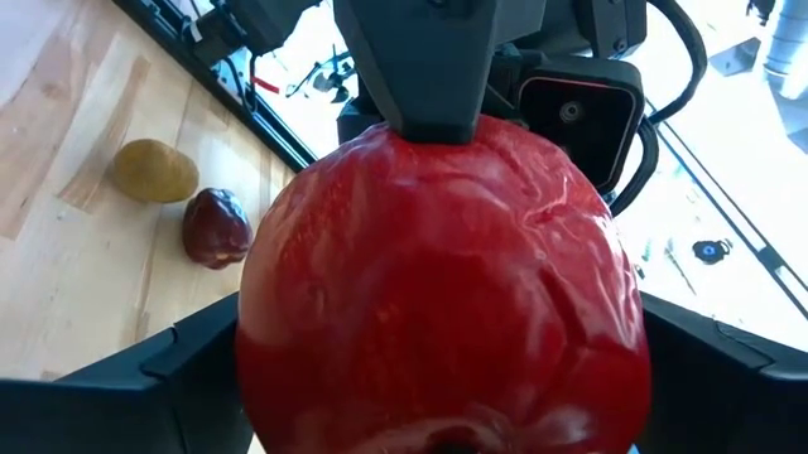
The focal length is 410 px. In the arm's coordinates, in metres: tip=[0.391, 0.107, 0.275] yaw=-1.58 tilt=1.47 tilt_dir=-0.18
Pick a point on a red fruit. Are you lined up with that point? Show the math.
Red fruit: at (442, 334)
Where the gripper would land if it went straight down: below the picture
Offset right in the picture ≈ -0.027 m
Offset up in the picture ≈ -0.040 m (measured parallel to the ground, though from here the point appears above the landing spot)
Picture right, in the arm's axes = (cos(yaw), sin(yaw)) = (cos(-1.58), sin(-1.58)) = (-0.009, -1.000)
Picture up, in the arm's axes = (-sin(yaw), cos(yaw)) = (1.000, -0.009)
Move = offset right * picture right + offset up * picture up = -0.027 * (-0.009, -1.000) + (-0.040) * (1.000, -0.009) = (-0.040, 0.027) m
New position = tip + move = (0.391, 0.107) + (-0.040, 0.027) = (0.351, 0.134) m
Length of the move = sqrt((-0.040)^2 + 0.027^2) = 0.048 m
Lined up (within 0.02 m)? 0.048 >= 0.02, so no
